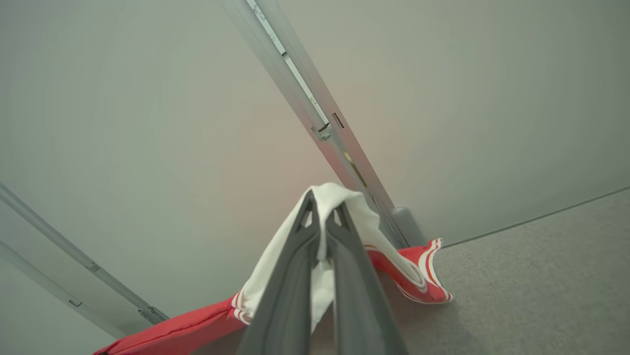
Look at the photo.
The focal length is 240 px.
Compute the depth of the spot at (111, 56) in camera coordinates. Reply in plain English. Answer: In this image, the depth of the spot at (111, 56) is roughly 491mm.
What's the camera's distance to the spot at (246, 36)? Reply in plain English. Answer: The spot at (246, 36) has a depth from the camera of 435mm.
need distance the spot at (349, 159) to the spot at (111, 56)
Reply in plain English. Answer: Measured point to point, the spot at (349, 159) and the spot at (111, 56) are 541mm apart.
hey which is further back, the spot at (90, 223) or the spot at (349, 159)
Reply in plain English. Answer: Of the spot at (90, 223) and the spot at (349, 159), the camera is farther from the spot at (90, 223).
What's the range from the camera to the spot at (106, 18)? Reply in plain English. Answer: In this image, the depth of the spot at (106, 18) is roughly 456mm.
